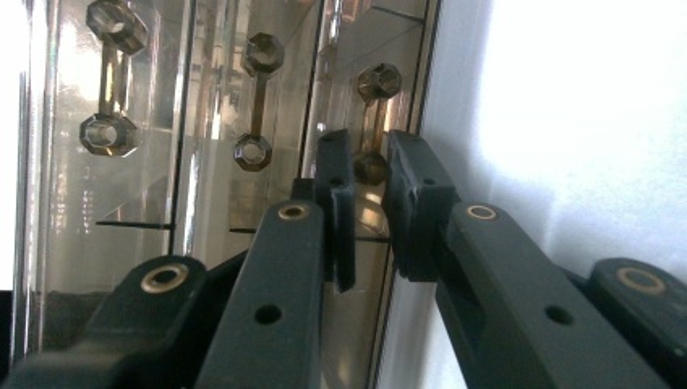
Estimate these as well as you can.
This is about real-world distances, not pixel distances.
Between the spot at x=652, y=38 and the spot at x=20, y=164, the distance is 12.9 centimetres.
Seen from the camera, of the spot at x=136, y=198 and the spot at x=652, y=38 the further one is the spot at x=136, y=198.
By my estimate, the spot at x=20, y=164 is 8.2 centimetres from the camera.
The spot at x=331, y=156 sits 8.6 centimetres from the camera.
In camera coordinates, the spot at x=277, y=98 has a depth of 9.7 centimetres.
